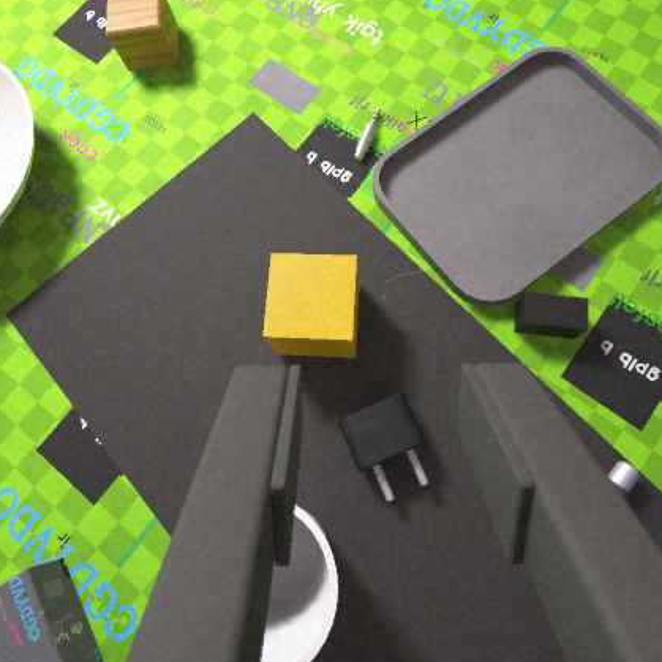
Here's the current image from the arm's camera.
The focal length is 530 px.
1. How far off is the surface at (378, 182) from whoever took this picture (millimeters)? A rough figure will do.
316 millimeters
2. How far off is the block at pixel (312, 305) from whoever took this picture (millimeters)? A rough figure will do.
266 millimeters
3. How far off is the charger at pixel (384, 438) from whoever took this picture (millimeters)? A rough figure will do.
269 millimeters
